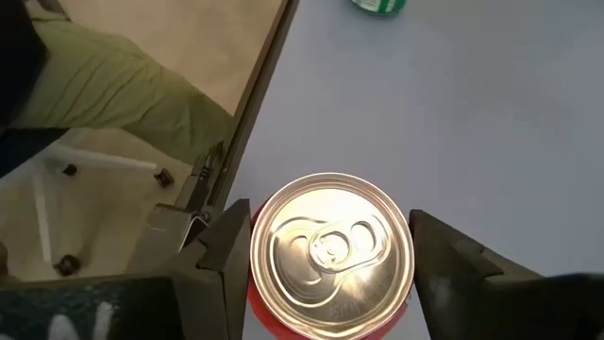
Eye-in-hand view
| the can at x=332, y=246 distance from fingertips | 2.1 cm |
